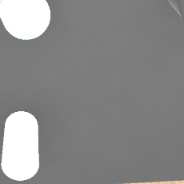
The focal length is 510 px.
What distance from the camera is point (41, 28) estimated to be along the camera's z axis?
35.7cm

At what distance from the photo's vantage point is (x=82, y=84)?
413 mm

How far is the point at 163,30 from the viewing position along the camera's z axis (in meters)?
0.401

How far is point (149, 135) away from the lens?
17.34 inches
